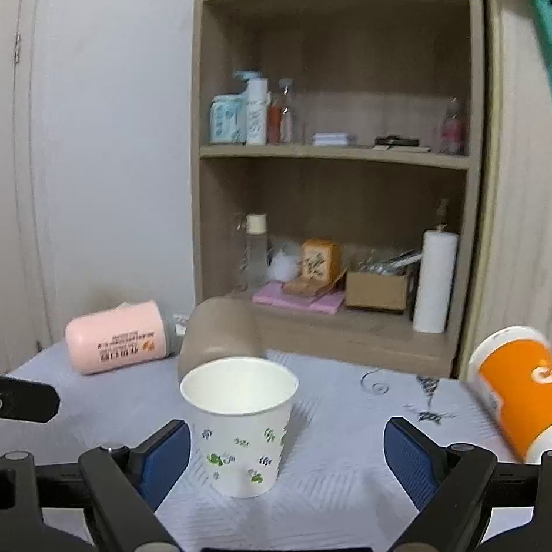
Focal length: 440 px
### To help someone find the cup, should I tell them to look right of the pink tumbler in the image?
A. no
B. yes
B.

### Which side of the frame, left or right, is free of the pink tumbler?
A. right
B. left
A.

